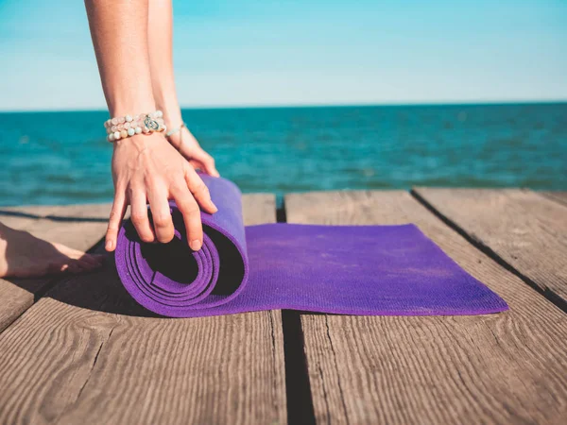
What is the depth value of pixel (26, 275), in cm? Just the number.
96.6

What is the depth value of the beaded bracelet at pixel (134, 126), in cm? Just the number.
82.0

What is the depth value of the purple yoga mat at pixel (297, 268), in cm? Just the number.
95.3

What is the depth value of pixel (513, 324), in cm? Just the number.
79.8

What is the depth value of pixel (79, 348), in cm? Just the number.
75.4

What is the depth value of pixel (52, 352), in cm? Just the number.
74.6

